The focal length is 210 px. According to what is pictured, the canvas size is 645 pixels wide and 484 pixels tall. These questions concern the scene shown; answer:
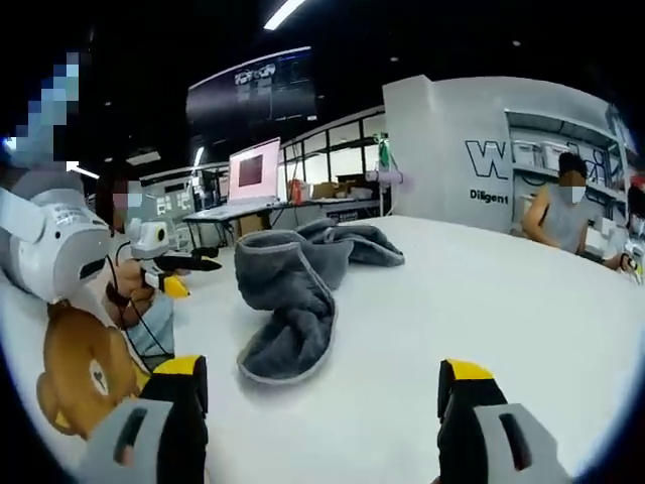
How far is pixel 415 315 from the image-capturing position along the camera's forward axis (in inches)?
9.97

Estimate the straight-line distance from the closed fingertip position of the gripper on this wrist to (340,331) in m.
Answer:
0.121

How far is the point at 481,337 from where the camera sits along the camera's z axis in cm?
18.4

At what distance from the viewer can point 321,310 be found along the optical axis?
0.246m

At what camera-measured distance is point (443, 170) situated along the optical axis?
80.07 inches

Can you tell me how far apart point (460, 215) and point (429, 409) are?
248.5 cm

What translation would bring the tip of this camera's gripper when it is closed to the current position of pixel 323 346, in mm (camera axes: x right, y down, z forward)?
(-12, 33, 76)

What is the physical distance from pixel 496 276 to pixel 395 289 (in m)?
0.216

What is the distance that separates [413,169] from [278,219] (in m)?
1.762

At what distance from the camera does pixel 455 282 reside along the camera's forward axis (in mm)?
314

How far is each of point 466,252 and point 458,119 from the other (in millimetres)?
2315

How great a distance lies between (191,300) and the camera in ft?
1.118

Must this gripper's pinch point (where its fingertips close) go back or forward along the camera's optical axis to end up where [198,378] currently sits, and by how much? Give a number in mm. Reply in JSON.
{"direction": "back", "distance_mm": 53}

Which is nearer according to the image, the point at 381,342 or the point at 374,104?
the point at 381,342

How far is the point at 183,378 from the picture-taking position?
6.9 cm

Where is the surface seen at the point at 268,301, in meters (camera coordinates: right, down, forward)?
(-0.064, 0.049, 0.236)

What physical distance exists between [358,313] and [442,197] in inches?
96.98

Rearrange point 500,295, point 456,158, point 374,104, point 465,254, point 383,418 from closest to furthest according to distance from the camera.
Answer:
point 383,418 < point 500,295 < point 465,254 < point 456,158 < point 374,104

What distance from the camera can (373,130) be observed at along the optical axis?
2572 mm

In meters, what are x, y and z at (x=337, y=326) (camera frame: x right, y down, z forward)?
(0.017, 0.083, 0.254)

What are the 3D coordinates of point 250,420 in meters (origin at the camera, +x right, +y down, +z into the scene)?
(-0.061, 0.134, 0.130)

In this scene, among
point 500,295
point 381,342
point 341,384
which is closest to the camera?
point 341,384

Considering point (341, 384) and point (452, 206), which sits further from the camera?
point (452, 206)

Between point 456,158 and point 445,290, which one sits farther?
point 456,158

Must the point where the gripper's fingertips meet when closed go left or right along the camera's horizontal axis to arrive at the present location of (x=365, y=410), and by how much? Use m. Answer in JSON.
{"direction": "right", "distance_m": 0.022}

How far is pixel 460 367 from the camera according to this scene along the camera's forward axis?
0.075 metres

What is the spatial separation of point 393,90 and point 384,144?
33.72 inches
